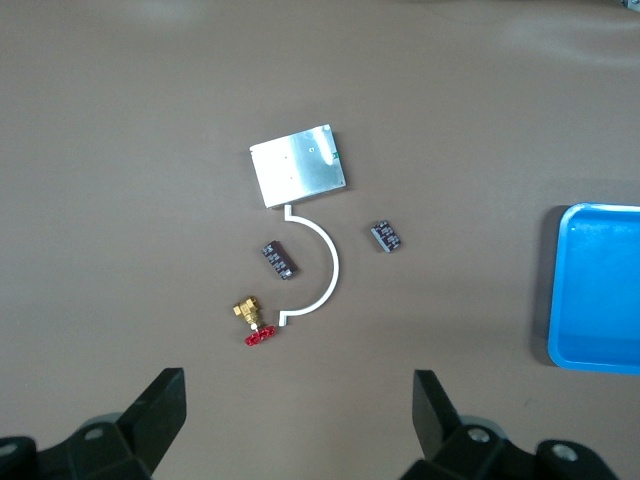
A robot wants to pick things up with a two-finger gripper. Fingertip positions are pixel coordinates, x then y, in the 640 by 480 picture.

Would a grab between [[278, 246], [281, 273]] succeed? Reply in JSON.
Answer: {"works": false, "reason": "too_narrow"}

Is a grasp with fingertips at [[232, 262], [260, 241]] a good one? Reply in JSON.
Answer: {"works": false, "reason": "misses"}

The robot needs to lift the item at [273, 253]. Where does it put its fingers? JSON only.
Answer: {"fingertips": [[269, 267], [291, 251]]}

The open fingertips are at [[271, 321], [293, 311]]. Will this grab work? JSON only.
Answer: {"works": false, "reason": "finger_hits_object"}

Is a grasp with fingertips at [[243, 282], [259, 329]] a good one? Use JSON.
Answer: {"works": false, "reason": "finger_hits_object"}

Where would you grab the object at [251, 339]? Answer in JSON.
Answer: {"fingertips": [[243, 324], [265, 314]]}

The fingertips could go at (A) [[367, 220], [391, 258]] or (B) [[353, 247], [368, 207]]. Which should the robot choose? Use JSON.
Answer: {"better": "A", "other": "misses"}

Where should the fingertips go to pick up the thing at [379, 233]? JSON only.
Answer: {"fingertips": [[372, 244], [397, 227]]}

